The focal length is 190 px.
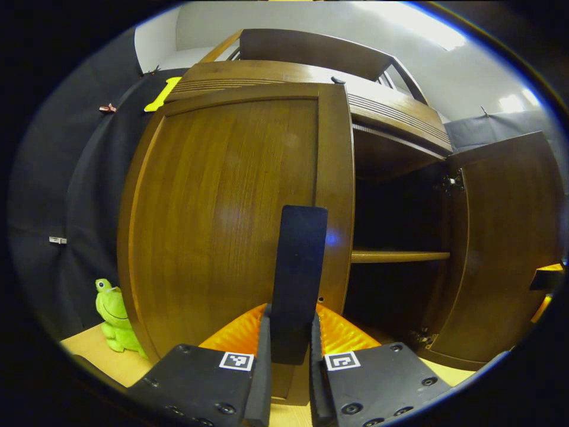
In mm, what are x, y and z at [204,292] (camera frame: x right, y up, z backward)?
(-81, -89, -164)

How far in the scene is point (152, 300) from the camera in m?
0.17

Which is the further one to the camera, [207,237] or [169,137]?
[169,137]

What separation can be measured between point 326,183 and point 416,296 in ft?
1.36

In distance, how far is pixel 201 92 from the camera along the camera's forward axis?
0.23 metres

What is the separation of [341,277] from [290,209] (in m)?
0.09

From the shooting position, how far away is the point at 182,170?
191mm

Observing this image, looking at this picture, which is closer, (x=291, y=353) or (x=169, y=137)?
(x=291, y=353)

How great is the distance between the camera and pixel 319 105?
18.4 centimetres

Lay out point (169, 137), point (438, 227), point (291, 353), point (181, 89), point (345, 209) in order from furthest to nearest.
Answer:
point (438, 227) > point (181, 89) > point (169, 137) > point (345, 209) > point (291, 353)

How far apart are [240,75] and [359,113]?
22.4 cm

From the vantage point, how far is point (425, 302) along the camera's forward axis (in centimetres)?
29.7

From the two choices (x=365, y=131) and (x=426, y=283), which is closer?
(x=365, y=131)

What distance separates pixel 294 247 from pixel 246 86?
232mm

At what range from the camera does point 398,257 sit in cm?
25.1

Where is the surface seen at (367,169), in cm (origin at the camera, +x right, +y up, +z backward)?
(23.5, 14.2, -49.3)

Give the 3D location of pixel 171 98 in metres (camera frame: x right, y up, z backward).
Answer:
(-0.193, 0.223, -0.224)

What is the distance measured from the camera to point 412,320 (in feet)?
1.03

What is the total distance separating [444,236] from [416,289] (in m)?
0.16

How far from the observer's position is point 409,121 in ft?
0.89

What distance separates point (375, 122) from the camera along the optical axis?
265mm

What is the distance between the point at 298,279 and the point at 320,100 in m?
0.21

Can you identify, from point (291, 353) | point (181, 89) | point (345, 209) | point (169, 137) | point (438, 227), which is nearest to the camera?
point (291, 353)
